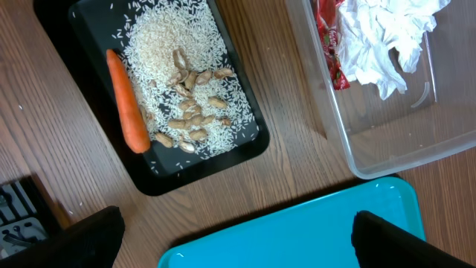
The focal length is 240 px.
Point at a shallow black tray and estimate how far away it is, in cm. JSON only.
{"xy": [82, 49], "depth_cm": 30.0}
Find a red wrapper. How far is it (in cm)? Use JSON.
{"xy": [329, 24], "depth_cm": 27.2}
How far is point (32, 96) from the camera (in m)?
0.32
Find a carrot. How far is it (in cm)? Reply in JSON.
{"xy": [134, 132], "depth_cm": 30.9}
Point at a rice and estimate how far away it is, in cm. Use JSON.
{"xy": [174, 25], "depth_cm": 29.7}
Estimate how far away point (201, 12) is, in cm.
29.5
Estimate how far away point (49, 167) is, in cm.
34.4
